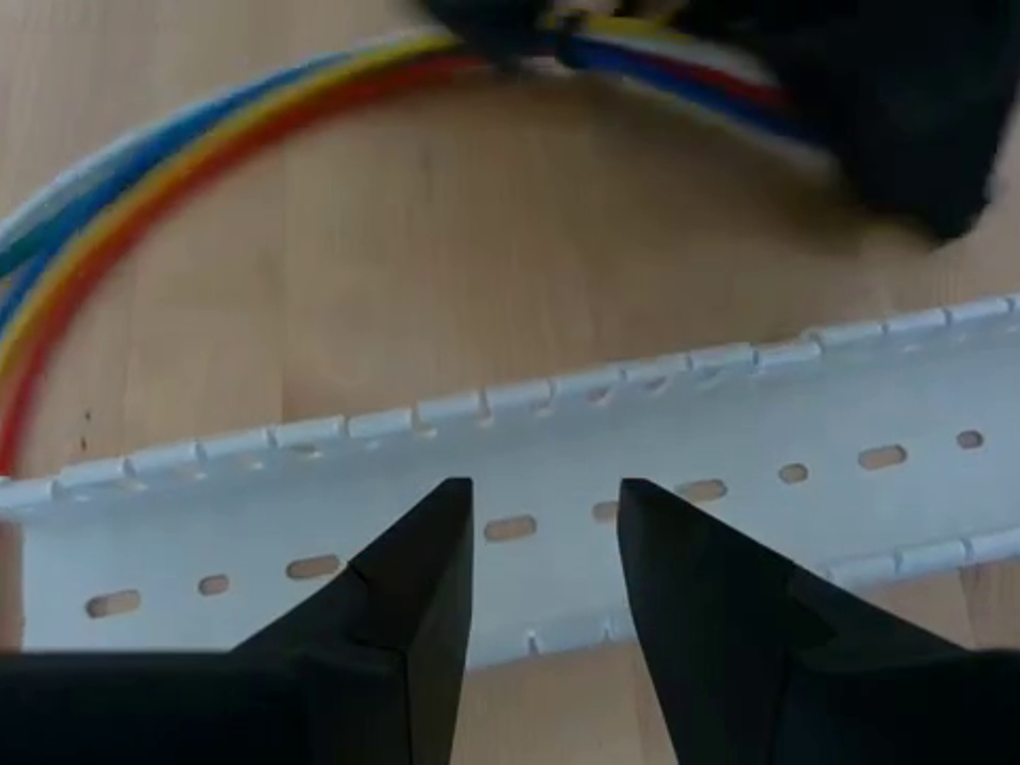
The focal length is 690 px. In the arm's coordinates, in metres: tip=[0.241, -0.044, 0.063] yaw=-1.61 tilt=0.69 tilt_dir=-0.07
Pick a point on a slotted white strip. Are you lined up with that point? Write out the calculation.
Slotted white strip: at (744, 434)
Where the gripper would land if lowered straight down: (529, 553)
Error right in the image: about 0.057 m
Error up in the image: about 0.030 m
Image right, in the arm's axes = (cos(yaw), sin(yaw)) = (cos(-1.61), sin(-1.61)) = (-0.039, -0.999)
Image up, in the arm's axes = (-sin(yaw), cos(yaw)) = (0.999, -0.039)
Move = error right * image right + error up * image up = 0.057 * (-0.039, -0.999) + 0.030 * (0.999, -0.039) = (0.028, -0.058) m
Target = tip + move = (0.241, -0.044) + (0.028, -0.058) = (0.269, -0.102) m
Length of the move = sqrt(0.028^2 + (-0.058)^2) = 0.064 m
Lined up (within 0.02 m)? 0.064 >= 0.02, so no
